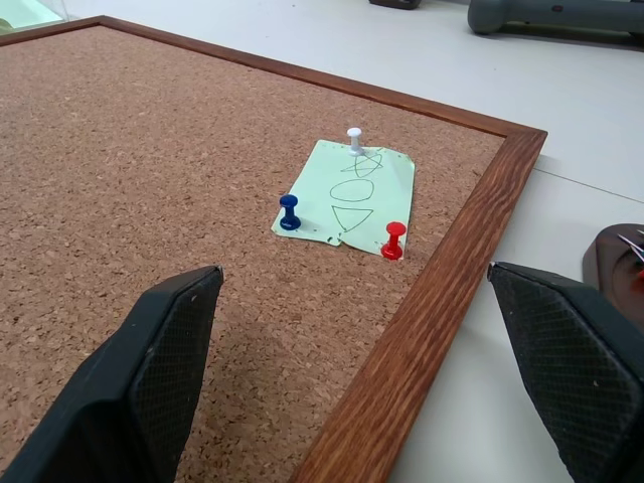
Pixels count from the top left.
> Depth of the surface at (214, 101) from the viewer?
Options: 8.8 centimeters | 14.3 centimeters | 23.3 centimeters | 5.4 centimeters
23.3 centimeters
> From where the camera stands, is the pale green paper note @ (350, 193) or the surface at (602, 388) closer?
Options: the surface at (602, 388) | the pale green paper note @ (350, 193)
the surface at (602, 388)
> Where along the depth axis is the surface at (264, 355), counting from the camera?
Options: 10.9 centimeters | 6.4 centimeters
10.9 centimeters
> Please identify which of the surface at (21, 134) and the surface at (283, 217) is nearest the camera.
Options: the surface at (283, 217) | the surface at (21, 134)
the surface at (283, 217)
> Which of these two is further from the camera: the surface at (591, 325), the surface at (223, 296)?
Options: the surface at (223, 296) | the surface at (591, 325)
the surface at (223, 296)
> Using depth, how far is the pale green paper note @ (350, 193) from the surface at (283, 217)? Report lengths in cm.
3.2 centimeters
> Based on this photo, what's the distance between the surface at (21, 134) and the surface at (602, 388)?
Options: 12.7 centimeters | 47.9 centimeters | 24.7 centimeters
24.7 centimeters
